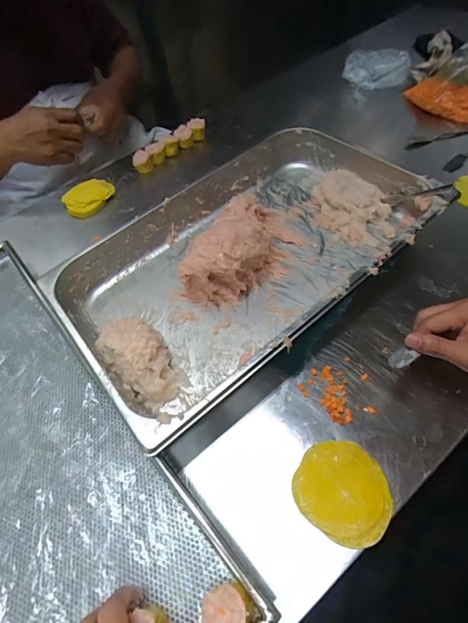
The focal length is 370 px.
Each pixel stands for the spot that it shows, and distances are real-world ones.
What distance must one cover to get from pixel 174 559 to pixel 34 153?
0.674 meters

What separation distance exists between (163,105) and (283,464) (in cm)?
141.4

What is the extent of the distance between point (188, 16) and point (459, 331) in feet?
3.329

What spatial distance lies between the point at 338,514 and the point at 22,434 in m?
0.368

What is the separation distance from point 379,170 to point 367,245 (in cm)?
12.7

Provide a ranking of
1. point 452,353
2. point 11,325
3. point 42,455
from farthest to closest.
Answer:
point 11,325 > point 42,455 > point 452,353

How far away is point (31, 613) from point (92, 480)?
0.118m

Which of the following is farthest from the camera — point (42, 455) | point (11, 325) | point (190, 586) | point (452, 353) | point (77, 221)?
point (77, 221)

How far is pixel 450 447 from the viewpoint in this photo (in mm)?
390

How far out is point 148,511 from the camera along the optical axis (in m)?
0.369

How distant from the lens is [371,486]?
0.373 metres

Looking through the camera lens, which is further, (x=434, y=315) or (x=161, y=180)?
(x=161, y=180)

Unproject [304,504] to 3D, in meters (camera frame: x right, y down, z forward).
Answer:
(0.073, 0.198, 0.376)

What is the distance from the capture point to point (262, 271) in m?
0.548

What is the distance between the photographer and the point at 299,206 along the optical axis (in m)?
0.629

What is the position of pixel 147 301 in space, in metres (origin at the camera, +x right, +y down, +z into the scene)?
(-0.131, -0.015, 0.556)

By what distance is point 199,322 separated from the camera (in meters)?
0.525

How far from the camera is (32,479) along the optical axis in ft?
1.334

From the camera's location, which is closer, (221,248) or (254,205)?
(221,248)

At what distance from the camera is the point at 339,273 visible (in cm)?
53.4

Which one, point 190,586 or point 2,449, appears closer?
point 190,586

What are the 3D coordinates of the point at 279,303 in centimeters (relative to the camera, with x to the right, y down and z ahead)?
(6.5, -1.2, 52.0)

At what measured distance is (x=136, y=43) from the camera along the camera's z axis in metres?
1.175
